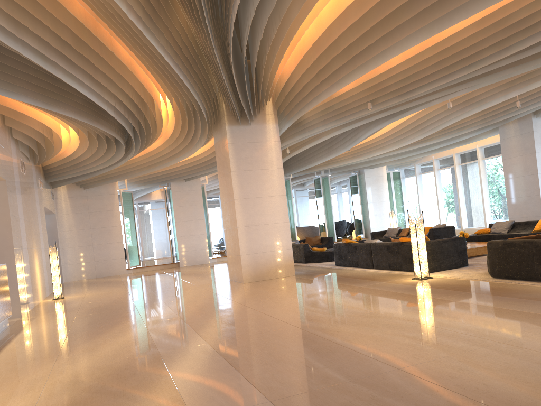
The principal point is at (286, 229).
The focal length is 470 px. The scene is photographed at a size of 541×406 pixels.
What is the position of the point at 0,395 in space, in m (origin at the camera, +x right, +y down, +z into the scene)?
(-2.37, 1.37, 3.88)

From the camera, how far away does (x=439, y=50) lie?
802 centimetres

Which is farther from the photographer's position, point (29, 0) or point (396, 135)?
point (396, 135)

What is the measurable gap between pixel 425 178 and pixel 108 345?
1968 cm

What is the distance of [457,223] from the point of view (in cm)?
2085

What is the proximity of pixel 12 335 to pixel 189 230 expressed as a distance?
504 inches

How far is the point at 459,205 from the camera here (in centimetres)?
2033

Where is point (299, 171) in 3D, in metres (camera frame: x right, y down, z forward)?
(0.55, -2.55, 20.43)

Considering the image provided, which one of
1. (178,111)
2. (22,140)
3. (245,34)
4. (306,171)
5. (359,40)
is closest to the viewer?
(245,34)

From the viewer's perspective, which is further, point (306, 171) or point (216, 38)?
point (306, 171)

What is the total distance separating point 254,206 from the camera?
10.6 m

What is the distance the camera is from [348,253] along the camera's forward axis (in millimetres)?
11131

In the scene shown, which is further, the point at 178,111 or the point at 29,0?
the point at 178,111

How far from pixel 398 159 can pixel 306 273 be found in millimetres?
11600

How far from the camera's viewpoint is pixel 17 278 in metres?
8.85

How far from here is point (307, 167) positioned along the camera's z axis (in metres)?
19.7

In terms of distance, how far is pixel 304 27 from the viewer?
705 centimetres

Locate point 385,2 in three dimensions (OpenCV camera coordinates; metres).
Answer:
(1.30, -2.99, 6.15)

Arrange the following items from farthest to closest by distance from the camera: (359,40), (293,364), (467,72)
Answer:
(467,72)
(359,40)
(293,364)

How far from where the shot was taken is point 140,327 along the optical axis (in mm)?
6340

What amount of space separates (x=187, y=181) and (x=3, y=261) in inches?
440

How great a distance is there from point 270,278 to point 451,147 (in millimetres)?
11137

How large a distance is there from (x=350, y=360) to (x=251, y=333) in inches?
65.6
